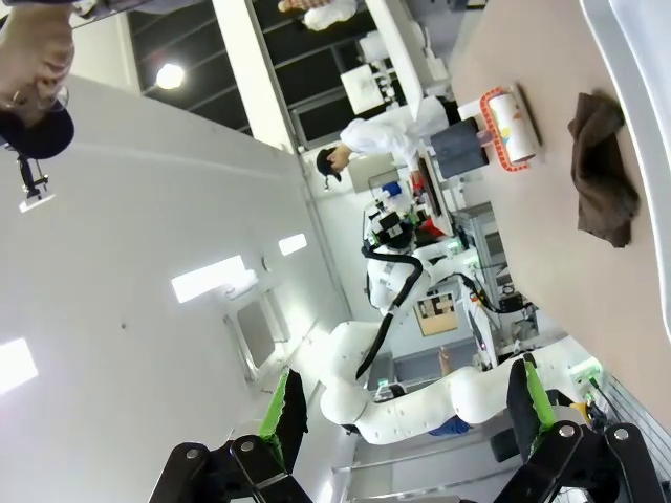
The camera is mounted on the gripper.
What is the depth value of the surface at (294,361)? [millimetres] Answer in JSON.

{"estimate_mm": 3698}

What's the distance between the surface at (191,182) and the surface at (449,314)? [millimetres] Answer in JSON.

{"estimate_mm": 2416}

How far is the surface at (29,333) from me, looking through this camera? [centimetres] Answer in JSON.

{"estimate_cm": 125.3}

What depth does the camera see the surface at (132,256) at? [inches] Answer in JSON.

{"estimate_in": 81.0}

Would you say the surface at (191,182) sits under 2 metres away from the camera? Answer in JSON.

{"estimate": false}

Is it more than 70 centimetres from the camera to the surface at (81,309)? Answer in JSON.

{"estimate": true}

